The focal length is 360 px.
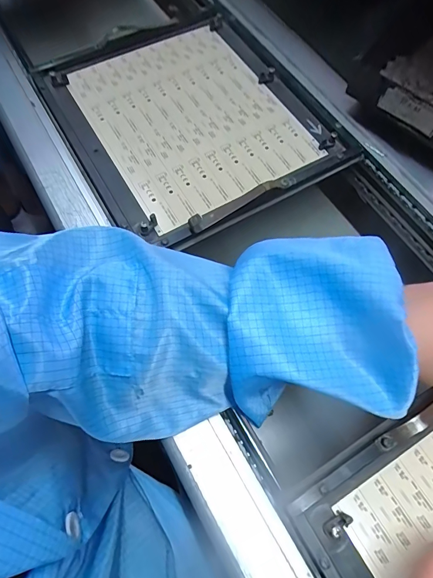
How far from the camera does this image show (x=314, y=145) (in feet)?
1.34

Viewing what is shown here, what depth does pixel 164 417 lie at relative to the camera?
262 mm

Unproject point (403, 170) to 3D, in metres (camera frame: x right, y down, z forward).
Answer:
(0.203, -0.128, 0.390)

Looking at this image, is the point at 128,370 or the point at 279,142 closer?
the point at 128,370

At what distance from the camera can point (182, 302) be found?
234mm

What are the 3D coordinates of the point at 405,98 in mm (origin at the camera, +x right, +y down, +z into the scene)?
(183, -184, 349)

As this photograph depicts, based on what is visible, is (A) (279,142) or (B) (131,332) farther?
(A) (279,142)

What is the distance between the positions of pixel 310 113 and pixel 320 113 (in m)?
0.01

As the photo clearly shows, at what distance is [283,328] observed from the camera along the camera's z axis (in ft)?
0.74

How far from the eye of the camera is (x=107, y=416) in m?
0.25

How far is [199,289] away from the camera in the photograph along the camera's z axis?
0.771 feet

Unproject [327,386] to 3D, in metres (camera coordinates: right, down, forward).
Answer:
(0.067, 0.059, 0.217)

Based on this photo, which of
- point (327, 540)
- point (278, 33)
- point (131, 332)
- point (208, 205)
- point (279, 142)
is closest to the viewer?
point (131, 332)

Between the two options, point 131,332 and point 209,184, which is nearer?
point 131,332

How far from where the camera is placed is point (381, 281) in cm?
21.0

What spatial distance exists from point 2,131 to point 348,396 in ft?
2.72

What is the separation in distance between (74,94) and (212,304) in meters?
0.37

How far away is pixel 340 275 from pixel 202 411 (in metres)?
0.14

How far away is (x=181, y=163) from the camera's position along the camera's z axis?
0.40 meters

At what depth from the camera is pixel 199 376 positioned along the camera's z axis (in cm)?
24.3

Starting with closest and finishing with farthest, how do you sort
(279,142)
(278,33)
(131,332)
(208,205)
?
1. (131,332)
2. (208,205)
3. (279,142)
4. (278,33)

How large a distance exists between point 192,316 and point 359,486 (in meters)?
0.19

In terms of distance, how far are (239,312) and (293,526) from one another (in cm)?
16.4
